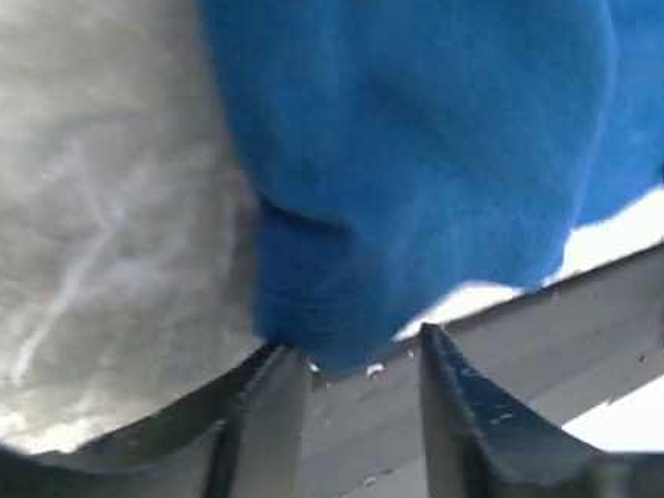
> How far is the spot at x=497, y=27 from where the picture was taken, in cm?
It's roughly 10.2 cm from the lens.
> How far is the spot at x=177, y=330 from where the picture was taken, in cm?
It's roughly 13.0 cm from the lens.
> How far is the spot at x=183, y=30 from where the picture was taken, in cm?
It's roughly 9.3 cm from the lens.
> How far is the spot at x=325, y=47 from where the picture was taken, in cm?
It's roughly 9.3 cm from the lens.
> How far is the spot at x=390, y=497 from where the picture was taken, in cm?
It's roughly 24.0 cm from the lens.
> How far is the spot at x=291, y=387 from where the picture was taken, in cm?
It's roughly 12.4 cm from the lens.
